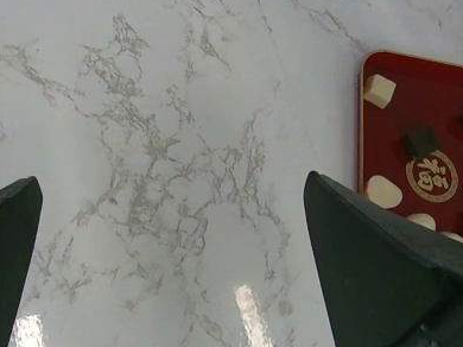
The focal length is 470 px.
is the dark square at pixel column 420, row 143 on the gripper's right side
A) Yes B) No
A) Yes
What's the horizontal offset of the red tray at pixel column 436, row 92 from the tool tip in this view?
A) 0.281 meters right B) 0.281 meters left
A) 0.281 meters right
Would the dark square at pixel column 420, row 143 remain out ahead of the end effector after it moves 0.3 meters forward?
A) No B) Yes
A) No
